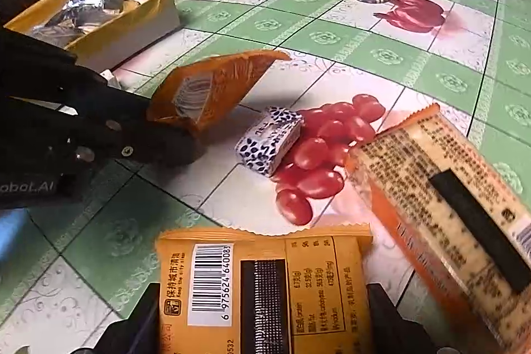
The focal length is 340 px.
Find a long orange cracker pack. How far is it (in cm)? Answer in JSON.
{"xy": [466, 217], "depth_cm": 11.5}
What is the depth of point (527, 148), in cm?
15.7
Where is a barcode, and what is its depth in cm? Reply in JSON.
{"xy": [211, 286], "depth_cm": 10.7}
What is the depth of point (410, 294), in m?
0.12
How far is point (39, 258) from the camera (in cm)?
14.8
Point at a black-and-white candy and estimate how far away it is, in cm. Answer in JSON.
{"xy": [270, 145], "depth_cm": 15.4}
